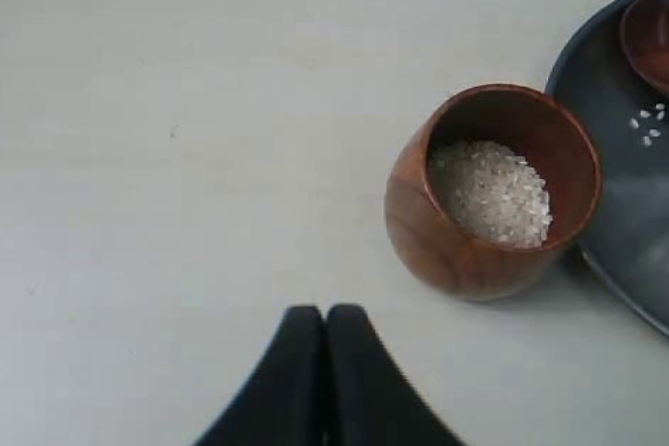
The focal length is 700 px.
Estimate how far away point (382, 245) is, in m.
0.32
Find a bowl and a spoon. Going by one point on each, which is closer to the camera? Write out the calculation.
Bowl: at (470, 267), depth: about 25.3 cm
Spoon: at (661, 41), depth: about 35.9 cm
Comparison: 25.3 < 35.9
Closer to the camera: bowl
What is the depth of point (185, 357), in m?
0.29
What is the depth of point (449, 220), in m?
0.24
